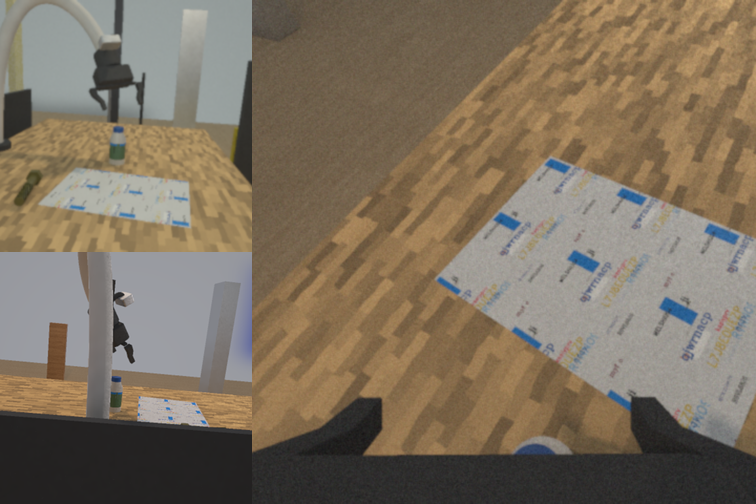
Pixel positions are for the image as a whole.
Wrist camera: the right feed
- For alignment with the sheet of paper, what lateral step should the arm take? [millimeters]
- 103 mm to the right
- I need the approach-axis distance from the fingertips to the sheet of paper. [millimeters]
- 203 mm
